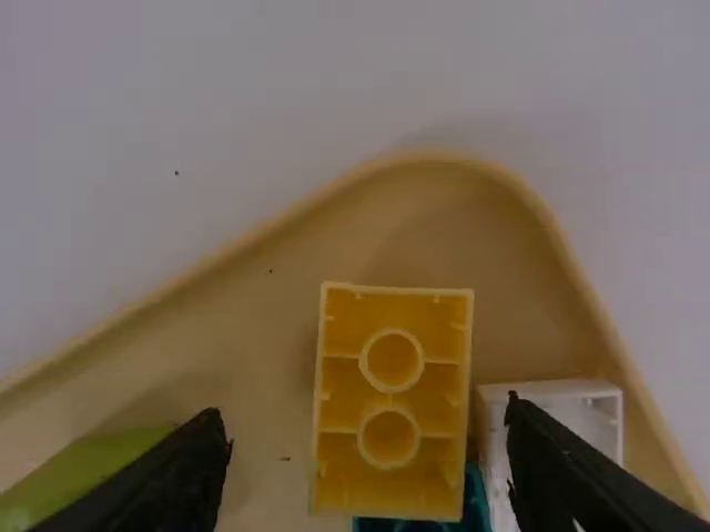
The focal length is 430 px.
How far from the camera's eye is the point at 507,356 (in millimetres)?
115

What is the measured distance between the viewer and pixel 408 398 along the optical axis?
3.63 inches

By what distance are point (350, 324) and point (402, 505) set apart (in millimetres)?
39

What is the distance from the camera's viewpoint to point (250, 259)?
0.374 ft

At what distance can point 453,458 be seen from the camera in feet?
0.30

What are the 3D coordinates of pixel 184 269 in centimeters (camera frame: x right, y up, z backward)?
(-4.9, 0.0, -11.8)

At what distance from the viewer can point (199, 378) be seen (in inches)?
4.65

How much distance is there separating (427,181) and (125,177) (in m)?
0.08

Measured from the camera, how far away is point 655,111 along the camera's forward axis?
0.375 ft

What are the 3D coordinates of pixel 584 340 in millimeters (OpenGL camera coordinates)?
(58, -19, -114)

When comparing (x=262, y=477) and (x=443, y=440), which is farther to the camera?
(x=262, y=477)

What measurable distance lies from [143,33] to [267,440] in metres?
0.12

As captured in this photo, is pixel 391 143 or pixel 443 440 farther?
pixel 391 143

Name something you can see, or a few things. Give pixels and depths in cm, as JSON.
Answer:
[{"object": "tray", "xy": [555, 249], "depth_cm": 11.2}, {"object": "yellow brick", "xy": [392, 372], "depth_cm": 9.3}]

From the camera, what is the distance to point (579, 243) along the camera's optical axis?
11.7 centimetres

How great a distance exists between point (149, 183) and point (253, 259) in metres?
0.04

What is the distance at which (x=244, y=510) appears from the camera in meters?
0.12
